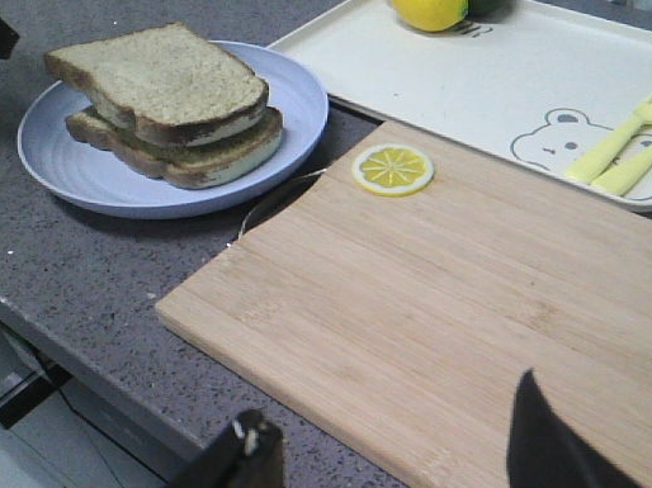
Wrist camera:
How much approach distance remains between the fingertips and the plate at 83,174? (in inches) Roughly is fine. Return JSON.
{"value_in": 14}
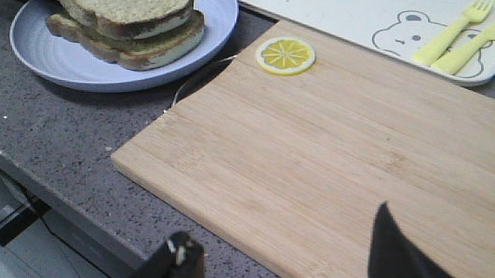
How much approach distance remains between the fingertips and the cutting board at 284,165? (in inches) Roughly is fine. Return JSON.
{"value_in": 9}
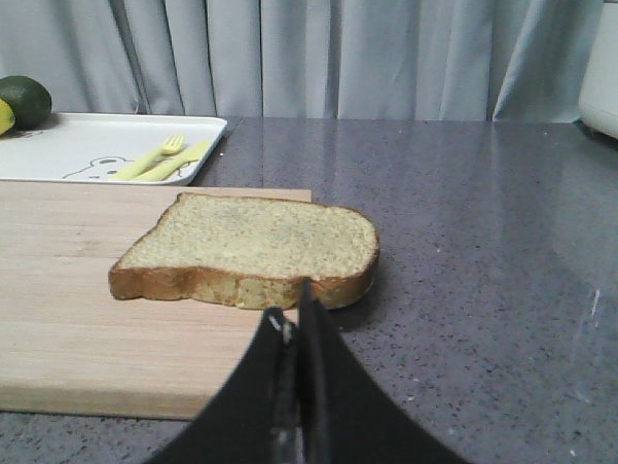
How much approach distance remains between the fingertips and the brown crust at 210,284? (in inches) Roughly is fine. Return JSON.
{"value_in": 6}
